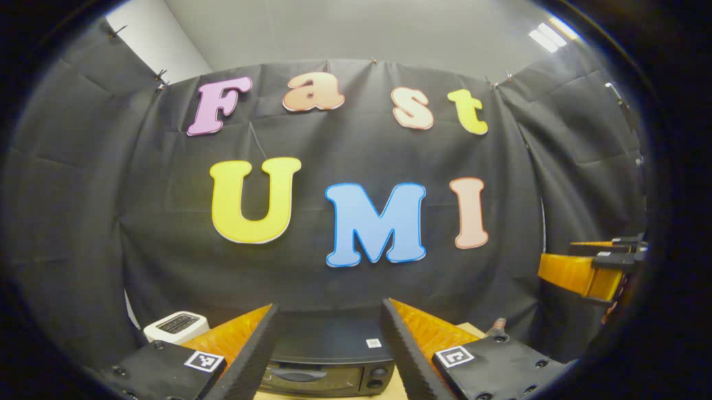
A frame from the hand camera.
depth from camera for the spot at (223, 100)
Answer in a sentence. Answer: The z-distance from the camera to the spot at (223, 100) is 74.7 cm.
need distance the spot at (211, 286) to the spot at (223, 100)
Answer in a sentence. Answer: The spot at (211, 286) and the spot at (223, 100) sit about 89.2 cm from each other.
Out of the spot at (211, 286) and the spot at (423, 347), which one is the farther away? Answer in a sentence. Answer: Depth comparison of the spot at (211, 286) and the spot at (423, 347): the farther is the spot at (211, 286).
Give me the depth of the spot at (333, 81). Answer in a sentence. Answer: In this image, the depth of the spot at (333, 81) is roughly 81.3 cm.
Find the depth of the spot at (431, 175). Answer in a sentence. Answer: Seen from the camera, the spot at (431, 175) lies at a depth of 81.1 cm.
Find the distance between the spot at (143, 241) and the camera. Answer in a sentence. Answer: In this image, the depth of the spot at (143, 241) is roughly 56.9 cm.
